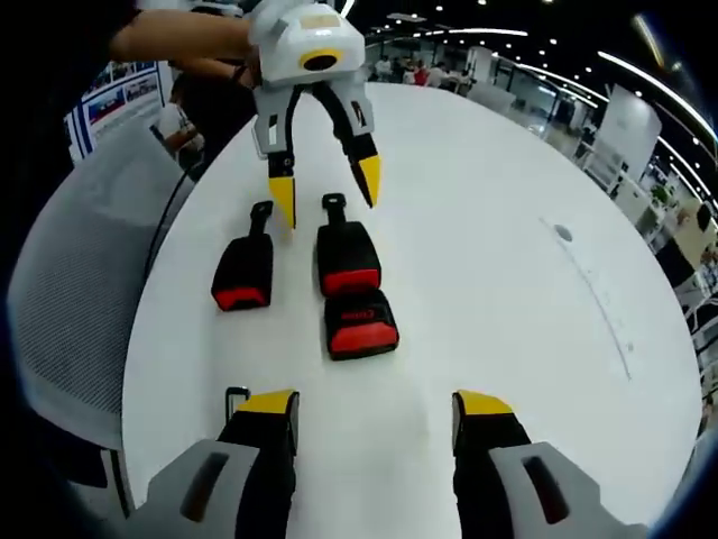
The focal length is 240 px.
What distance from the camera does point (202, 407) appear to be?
14.1 centimetres

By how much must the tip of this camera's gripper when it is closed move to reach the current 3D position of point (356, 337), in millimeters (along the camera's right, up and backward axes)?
(-11, 20, -40)

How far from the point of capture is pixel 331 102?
17.1 centimetres

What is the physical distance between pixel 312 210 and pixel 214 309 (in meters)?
0.165

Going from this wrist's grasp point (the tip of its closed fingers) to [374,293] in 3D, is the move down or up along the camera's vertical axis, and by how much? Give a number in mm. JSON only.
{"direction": "up", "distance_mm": 50}

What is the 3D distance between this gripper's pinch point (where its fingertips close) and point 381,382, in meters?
0.047

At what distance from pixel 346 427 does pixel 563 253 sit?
36.6 cm

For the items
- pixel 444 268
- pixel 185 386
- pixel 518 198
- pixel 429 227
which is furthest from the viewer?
pixel 518 198

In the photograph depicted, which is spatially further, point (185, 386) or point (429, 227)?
point (429, 227)

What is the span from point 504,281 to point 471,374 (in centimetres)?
11.6

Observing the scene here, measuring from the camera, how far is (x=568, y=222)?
1.056ft

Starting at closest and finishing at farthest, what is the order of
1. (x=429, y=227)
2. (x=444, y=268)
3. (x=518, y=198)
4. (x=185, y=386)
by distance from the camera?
1. (x=185, y=386)
2. (x=444, y=268)
3. (x=429, y=227)
4. (x=518, y=198)

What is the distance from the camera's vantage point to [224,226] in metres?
0.266

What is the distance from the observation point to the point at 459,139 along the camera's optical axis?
0.486m

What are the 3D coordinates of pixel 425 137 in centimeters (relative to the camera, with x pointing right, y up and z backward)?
(13.7, 32.6, -46.9)

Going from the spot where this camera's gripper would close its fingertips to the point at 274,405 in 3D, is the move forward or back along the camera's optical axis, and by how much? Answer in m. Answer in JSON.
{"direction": "back", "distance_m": 0.041}

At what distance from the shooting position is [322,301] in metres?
0.208

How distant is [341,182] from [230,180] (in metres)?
0.202

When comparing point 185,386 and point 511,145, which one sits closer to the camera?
point 185,386

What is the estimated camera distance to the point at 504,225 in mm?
290

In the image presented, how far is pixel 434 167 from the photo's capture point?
1.220ft

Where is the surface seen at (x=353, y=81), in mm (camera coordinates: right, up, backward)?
(-11, 178, -160)

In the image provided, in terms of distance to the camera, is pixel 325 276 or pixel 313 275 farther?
pixel 313 275

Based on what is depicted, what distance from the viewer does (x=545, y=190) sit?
385 mm

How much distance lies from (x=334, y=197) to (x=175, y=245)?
0.232 metres

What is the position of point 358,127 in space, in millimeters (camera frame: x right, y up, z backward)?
(-7, 134, -181)

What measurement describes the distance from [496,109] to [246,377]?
1701mm
